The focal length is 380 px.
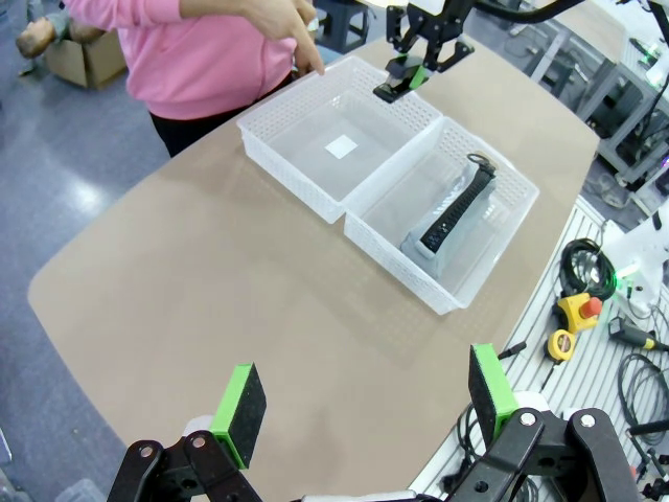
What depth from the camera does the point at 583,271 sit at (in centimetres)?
77.6

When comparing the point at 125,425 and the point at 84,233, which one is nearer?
the point at 125,425

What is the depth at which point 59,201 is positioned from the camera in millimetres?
1481

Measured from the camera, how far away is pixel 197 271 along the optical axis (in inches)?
20.22

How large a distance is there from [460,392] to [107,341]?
0.499m

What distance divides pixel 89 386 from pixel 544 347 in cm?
81.8

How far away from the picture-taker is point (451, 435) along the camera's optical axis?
1.919 ft

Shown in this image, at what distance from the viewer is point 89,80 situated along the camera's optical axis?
1.737 metres

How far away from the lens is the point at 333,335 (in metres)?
0.506

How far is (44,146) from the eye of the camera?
62.69 inches

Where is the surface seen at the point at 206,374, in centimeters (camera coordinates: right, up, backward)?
(-16.7, -15.1, -45.6)

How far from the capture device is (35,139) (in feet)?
5.257

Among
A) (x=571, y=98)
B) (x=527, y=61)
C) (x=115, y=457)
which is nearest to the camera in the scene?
(x=115, y=457)

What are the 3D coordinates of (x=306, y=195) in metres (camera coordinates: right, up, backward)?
(-0.043, 0.093, -0.558)

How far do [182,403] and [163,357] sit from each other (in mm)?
66

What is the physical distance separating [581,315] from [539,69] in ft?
6.454

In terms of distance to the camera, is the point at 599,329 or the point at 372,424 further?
the point at 599,329
